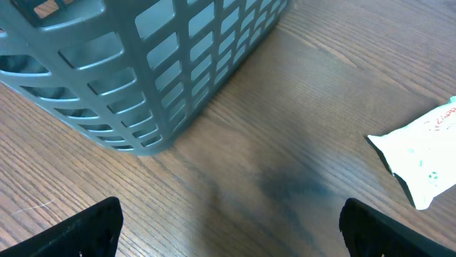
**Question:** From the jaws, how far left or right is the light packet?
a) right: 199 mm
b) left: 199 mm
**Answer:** a) right: 199 mm

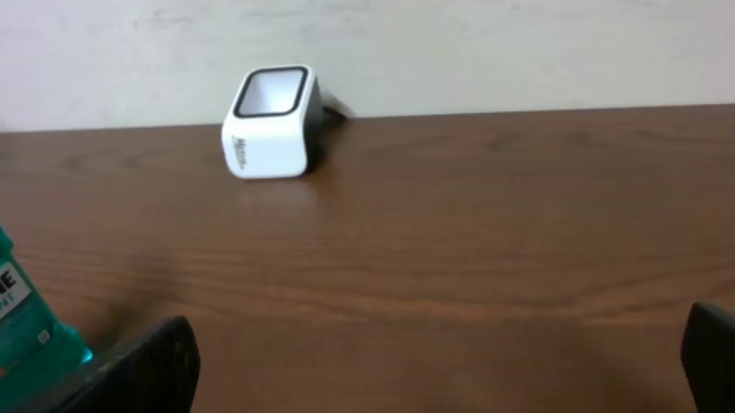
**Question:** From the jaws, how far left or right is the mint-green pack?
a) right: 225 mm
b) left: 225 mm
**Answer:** b) left: 225 mm

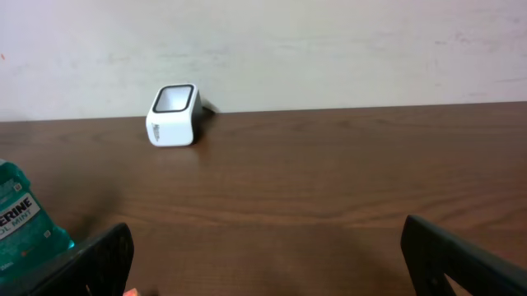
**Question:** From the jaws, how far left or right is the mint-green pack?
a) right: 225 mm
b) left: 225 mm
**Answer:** b) left: 225 mm

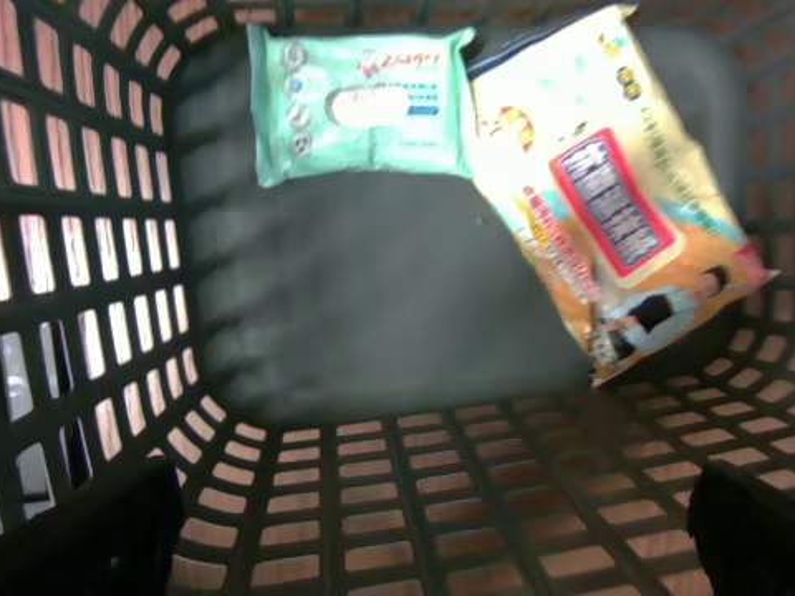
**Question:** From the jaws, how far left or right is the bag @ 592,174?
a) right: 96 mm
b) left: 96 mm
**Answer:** a) right: 96 mm

